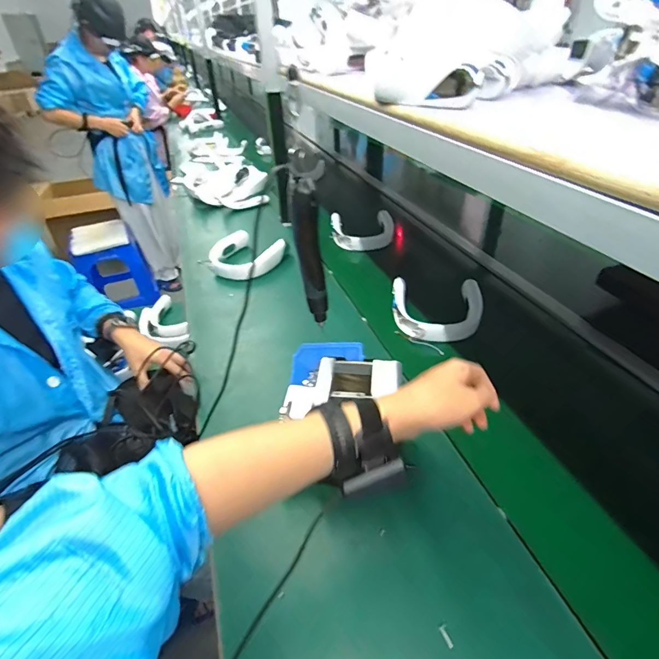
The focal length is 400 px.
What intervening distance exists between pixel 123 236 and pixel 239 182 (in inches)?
34.55

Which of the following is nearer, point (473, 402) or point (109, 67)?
point (473, 402)

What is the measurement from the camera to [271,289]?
1137 millimetres

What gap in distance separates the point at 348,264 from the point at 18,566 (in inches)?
46.34

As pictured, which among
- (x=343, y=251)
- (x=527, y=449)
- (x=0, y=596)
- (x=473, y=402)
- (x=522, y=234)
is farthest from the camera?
(x=522, y=234)

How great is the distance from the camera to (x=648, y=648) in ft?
1.763

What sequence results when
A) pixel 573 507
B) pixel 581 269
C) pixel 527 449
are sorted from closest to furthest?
pixel 573 507, pixel 527 449, pixel 581 269

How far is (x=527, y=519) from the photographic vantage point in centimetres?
76.1

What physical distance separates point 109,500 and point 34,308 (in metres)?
0.585

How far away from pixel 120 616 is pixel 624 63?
77.9 cm

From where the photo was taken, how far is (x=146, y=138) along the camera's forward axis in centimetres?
224.2

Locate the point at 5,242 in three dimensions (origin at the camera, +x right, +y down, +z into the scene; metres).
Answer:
(-0.444, -0.119, 0.554)

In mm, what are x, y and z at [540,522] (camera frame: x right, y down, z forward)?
(391, 356, 747)

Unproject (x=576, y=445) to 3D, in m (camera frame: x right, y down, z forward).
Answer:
(0.470, 0.221, 0.768)

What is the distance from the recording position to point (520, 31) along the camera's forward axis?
2.674 ft

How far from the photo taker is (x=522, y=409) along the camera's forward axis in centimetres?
85.5

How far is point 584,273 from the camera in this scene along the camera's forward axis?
1.568 metres

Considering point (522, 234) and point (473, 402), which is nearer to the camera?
point (473, 402)

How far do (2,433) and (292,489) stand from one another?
0.565 m

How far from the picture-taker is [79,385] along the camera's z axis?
782mm

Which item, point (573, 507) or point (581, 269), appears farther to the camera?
point (581, 269)

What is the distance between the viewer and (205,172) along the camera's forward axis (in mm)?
1879

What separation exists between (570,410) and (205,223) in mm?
1352
